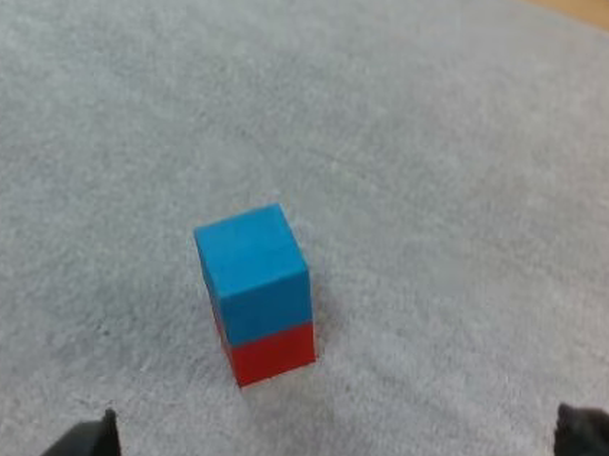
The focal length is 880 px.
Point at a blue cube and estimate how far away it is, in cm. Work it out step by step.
Pixel: (254, 269)
Edges: (237, 215), (274, 332)
Apparent size = √((274 − 237)² + (332 − 215)²) = 123 px
Actual size ≈ 5.4 cm
Depth = focal length × actual size ÷ apparent size = 880 × 5.4 ÷ 123 = 38.6 cm
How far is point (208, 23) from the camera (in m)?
0.60
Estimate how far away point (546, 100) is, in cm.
53.9
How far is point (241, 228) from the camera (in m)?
0.38
